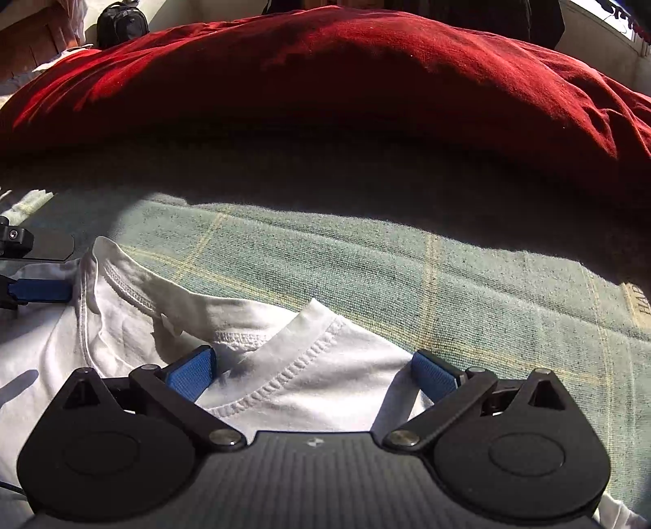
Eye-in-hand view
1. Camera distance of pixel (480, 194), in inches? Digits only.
9.3
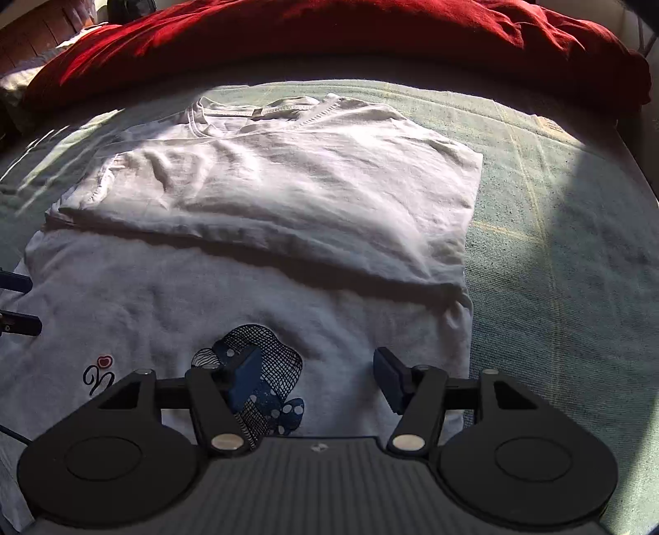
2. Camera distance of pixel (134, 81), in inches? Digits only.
19.1
